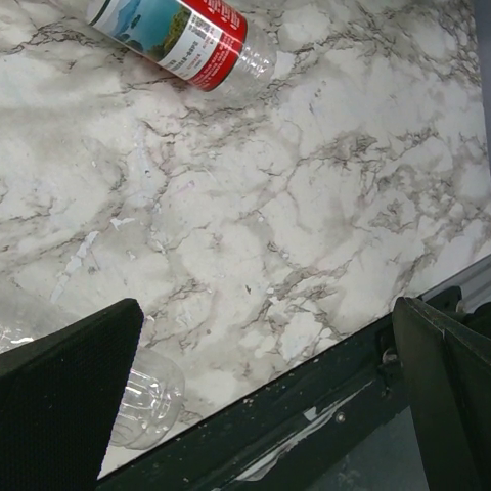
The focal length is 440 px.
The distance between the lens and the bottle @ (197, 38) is 30.0 cm.
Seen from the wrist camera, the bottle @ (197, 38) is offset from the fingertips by 5.2 cm to the left.
